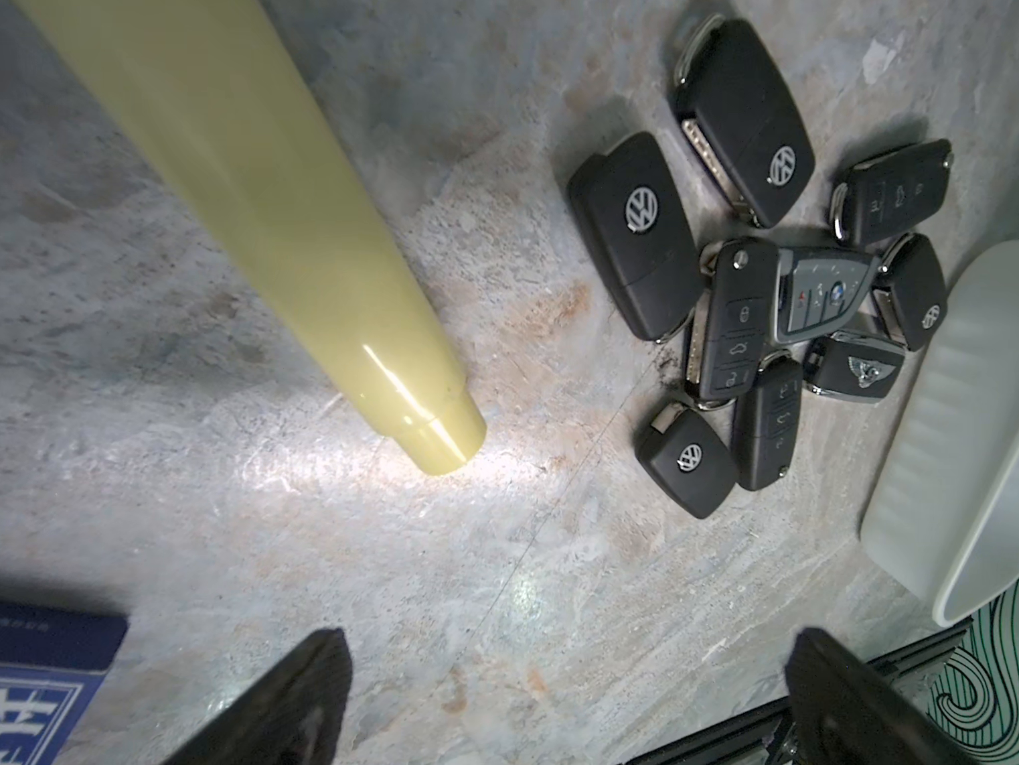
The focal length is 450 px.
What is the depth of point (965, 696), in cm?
61.9
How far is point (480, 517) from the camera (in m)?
0.177
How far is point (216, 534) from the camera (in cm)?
13.5
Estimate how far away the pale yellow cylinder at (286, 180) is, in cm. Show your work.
Actual size ≈ 3.1 cm
Opposite edges: (216, 240), (336, 139)
Size in the image = √((336 − 216)² + (240 − 139)²) = 157 px
Depth = focal length × actual size ÷ size in the image = 450 × 3.1 ÷ 157 = 8.9 cm
